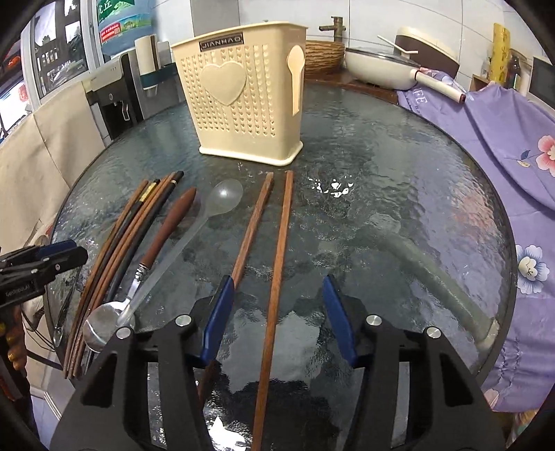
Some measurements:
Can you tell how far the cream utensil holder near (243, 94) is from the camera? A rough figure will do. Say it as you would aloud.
Eighteen centimetres
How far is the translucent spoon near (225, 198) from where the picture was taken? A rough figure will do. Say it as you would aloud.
Nineteen centimetres
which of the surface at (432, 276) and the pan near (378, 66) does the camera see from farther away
The pan near (378, 66)
